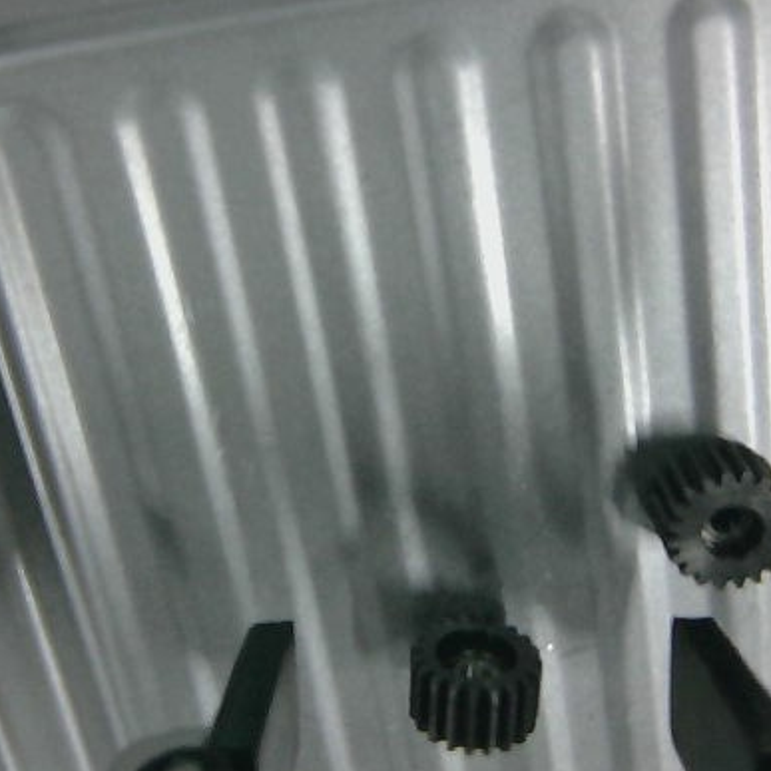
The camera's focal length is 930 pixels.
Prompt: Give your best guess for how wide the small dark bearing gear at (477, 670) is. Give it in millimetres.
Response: About 20 mm across.

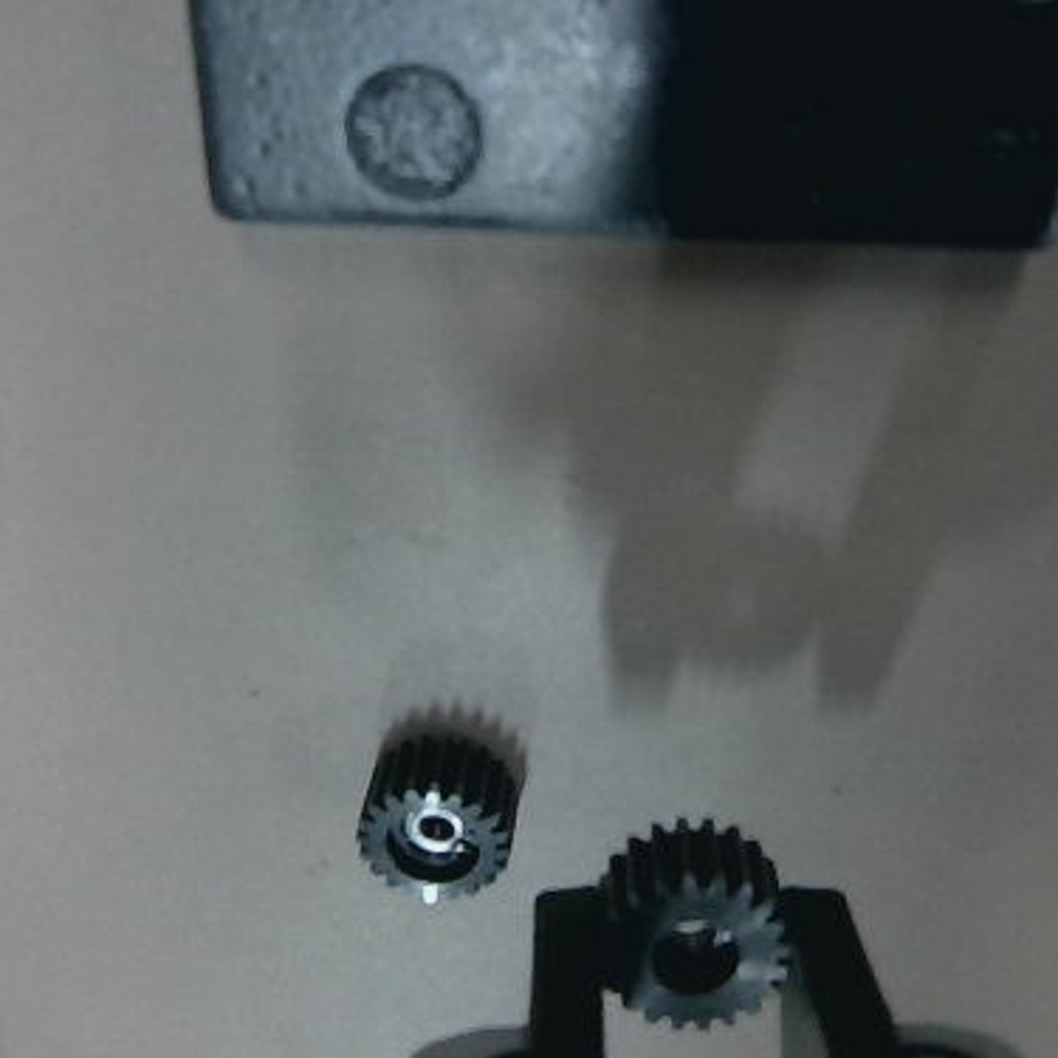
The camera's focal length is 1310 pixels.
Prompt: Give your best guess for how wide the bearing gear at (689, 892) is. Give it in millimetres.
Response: About 18 mm across.

